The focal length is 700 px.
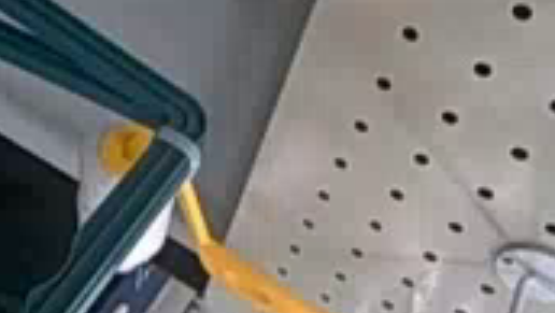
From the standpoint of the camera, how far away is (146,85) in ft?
0.700

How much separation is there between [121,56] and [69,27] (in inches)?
0.77

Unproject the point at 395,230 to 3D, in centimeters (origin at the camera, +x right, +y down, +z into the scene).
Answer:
(5.5, 3.6, 36.3)

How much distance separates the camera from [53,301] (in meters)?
0.170

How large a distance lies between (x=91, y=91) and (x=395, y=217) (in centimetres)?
18.4

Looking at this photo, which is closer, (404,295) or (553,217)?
(553,217)

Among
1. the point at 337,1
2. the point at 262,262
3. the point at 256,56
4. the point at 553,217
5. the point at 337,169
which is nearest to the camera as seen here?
the point at 337,1

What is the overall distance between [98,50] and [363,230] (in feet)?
0.660

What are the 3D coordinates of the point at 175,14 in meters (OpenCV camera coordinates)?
(-0.056, -0.079, 0.382)

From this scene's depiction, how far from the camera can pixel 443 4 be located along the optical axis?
26.4cm

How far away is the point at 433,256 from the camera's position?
368 mm

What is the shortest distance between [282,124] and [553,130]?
4.67 inches

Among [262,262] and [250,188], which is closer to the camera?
[250,188]

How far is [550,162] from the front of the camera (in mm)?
292

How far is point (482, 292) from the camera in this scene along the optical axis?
365 mm

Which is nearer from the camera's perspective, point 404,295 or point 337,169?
point 337,169

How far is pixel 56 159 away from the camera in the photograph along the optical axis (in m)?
0.567

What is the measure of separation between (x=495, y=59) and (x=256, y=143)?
18.2 cm

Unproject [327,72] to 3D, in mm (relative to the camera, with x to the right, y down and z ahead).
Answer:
(20, -37, 312)

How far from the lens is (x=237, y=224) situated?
426 millimetres

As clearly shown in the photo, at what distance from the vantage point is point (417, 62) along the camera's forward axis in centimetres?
28.7

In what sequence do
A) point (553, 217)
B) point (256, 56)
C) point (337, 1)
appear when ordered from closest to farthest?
point (337, 1) < point (553, 217) < point (256, 56)

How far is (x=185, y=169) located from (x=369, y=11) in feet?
0.374
